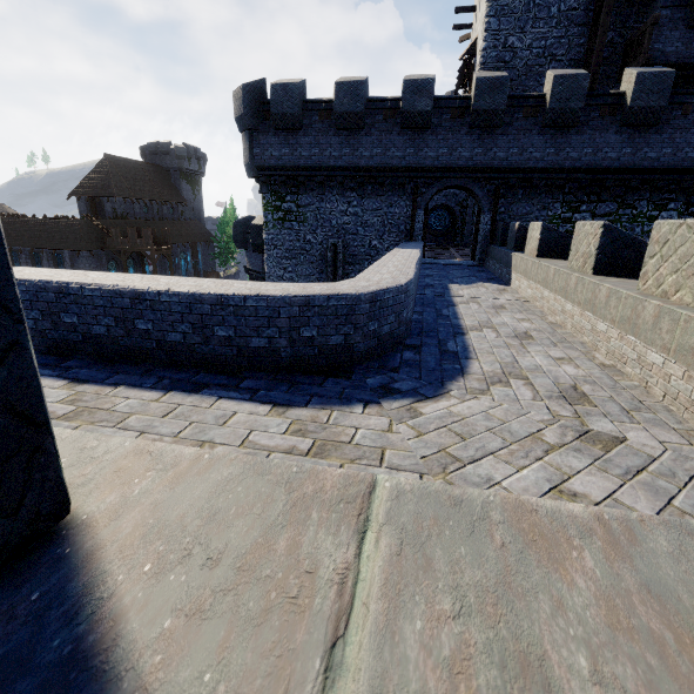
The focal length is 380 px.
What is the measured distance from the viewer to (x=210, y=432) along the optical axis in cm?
347

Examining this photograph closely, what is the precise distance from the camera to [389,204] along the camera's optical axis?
60.9 feet

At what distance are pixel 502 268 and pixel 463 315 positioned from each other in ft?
22.7

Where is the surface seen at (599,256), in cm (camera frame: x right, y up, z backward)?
(474, 170, -696)

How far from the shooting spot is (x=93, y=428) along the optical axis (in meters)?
3.51

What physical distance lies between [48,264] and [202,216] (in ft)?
98.2

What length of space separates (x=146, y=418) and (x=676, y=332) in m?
5.74

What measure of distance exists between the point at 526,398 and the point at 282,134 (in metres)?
18.3

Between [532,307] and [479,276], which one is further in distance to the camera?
[479,276]

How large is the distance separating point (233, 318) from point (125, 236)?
172 feet

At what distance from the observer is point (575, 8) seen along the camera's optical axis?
18.3 m

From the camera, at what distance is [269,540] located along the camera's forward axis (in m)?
1.04

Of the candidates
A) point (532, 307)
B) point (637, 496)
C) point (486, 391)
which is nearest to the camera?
point (637, 496)

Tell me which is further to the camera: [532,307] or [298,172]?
[298,172]

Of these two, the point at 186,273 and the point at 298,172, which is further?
the point at 186,273

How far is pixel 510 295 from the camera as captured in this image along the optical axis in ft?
35.3

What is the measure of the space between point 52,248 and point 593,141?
2002 inches

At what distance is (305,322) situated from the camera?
4769 mm

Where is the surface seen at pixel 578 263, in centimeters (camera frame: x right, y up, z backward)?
(480, 174, -772)

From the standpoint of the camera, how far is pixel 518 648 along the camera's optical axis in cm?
78

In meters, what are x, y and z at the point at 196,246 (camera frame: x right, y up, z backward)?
(-24.76, 16.76, -62.39)

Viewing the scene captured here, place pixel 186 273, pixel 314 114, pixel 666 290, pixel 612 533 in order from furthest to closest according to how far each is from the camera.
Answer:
pixel 186 273, pixel 314 114, pixel 666 290, pixel 612 533

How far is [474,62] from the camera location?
71.6ft
